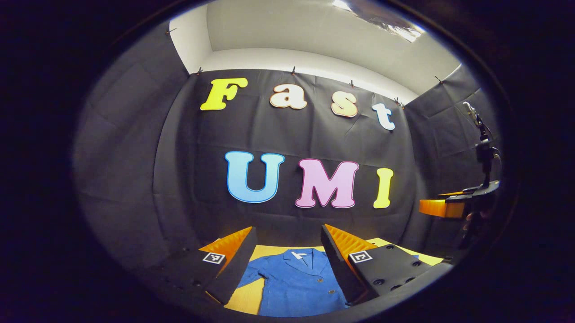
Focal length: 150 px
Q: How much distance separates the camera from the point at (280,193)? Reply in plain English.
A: I'd estimate 744 millimetres.
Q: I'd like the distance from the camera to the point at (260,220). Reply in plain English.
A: 737 millimetres, roughly.
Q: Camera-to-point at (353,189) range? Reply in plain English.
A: Approximately 754 millimetres.
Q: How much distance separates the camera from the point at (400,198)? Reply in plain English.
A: Estimated at 737 millimetres.
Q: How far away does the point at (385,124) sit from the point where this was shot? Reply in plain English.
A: 765 millimetres or so.
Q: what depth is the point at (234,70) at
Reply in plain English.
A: That's 756 millimetres.
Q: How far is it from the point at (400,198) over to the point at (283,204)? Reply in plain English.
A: Looks like 802 millimetres.
